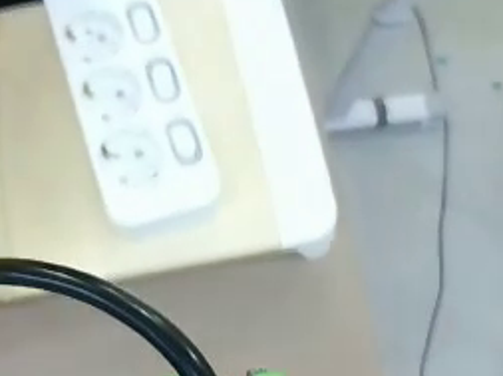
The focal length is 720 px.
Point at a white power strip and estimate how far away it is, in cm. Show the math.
Location: (148, 144)
Edges: (73, 91), (178, 55)
Apparent span = √((178 − 73)² + (91 − 55)²) = 111 px
Actual span ≈ 6.8 cm
Depth = focal length × actual span / apparent span = 720 × 6.8 / 111 = 44.1 cm
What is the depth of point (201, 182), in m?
0.413
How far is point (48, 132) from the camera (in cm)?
45.6
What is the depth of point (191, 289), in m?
0.489
